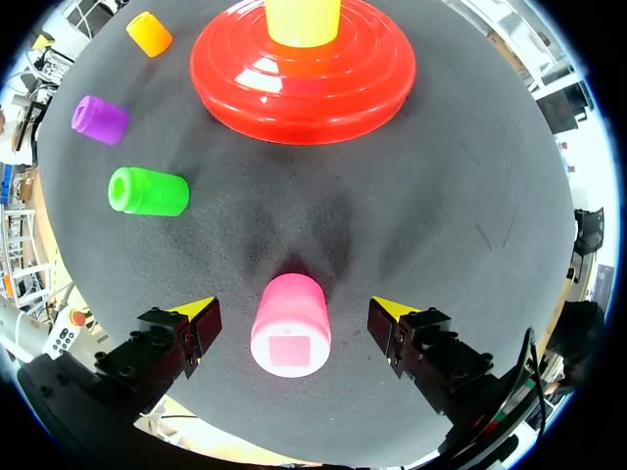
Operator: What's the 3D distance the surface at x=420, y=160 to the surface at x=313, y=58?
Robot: 96 millimetres
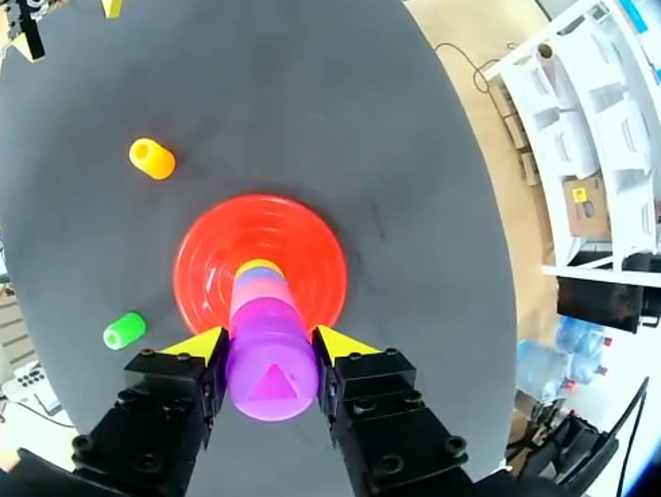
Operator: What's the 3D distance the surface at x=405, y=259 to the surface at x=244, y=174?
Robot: 191 millimetres
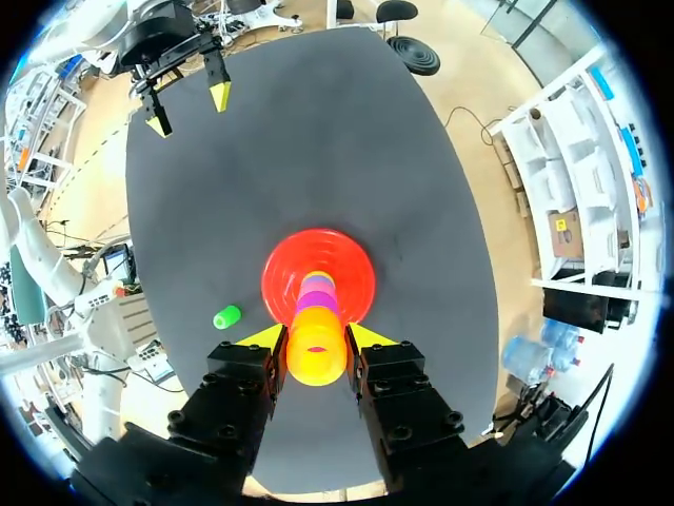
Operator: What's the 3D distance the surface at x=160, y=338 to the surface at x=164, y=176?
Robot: 334 millimetres
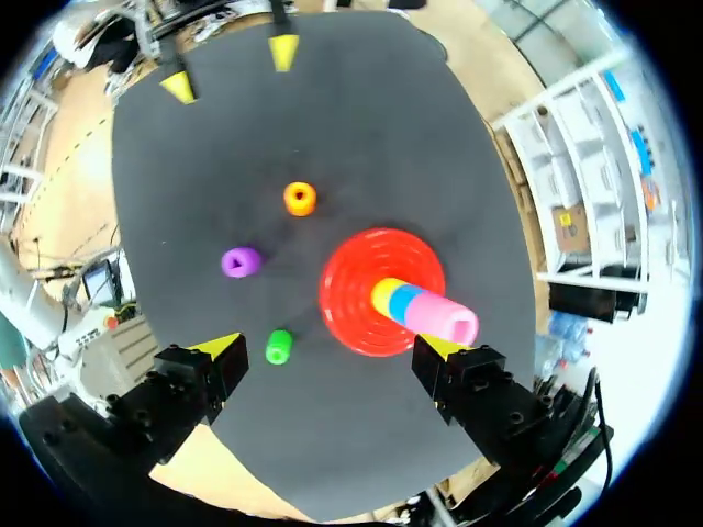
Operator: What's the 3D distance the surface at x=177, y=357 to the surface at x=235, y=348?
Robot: 33 millimetres
